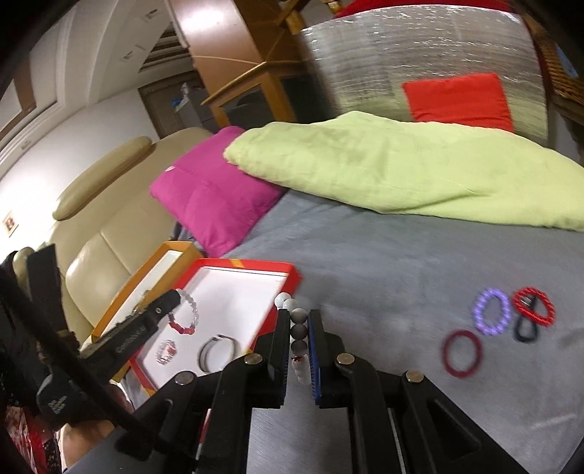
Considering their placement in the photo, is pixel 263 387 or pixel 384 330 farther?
pixel 384 330

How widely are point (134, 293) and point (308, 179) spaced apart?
51.3cm

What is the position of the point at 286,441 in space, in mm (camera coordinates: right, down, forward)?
(-10, 182, 166)

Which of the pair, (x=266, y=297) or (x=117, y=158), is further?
(x=117, y=158)

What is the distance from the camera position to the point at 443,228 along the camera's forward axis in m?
0.300

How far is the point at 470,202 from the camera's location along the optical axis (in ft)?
0.922

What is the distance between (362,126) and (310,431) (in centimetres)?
64.9

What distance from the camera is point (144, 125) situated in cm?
295.5

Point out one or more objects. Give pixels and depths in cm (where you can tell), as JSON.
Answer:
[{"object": "maroon ring", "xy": [462, 353]}, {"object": "red box", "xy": [237, 263], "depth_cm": 38.1}, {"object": "metal bangle", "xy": [218, 352]}]

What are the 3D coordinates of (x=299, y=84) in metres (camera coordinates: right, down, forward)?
(0.017, -0.754, 0.770)

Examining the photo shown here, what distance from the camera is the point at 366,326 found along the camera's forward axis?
24.1 cm

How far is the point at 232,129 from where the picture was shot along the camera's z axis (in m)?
0.647

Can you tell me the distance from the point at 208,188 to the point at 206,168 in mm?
76

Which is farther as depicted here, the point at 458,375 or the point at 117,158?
the point at 117,158

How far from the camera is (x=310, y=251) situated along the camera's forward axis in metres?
0.377

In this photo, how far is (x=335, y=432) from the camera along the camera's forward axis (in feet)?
0.522

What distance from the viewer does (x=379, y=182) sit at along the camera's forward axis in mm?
356

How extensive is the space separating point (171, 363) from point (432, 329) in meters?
0.369
